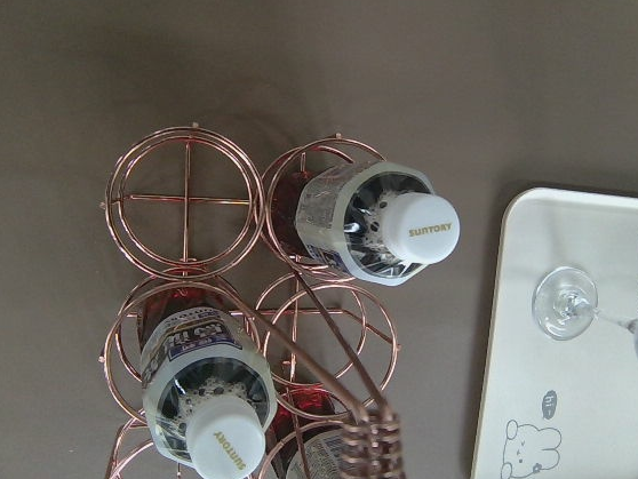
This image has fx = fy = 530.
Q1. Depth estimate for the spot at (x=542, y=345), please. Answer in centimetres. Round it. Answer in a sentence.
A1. From the viewpoint of this photo, the spot at (x=542, y=345) is 50 cm away.

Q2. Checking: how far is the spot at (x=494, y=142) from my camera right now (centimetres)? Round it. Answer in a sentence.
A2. In camera coordinates, the spot at (x=494, y=142) has a depth of 46 cm.

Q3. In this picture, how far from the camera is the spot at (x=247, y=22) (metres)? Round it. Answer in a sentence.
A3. The camera sees the spot at (x=247, y=22) at a depth of 0.41 m.

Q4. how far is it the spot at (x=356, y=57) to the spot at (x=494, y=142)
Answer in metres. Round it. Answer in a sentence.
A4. The vector from the spot at (x=356, y=57) to the spot at (x=494, y=142) has a length of 0.14 m.

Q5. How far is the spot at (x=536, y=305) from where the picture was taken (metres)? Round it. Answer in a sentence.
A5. In this image, the depth of the spot at (x=536, y=305) is roughly 0.49 m.

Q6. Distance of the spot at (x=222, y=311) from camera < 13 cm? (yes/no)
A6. No

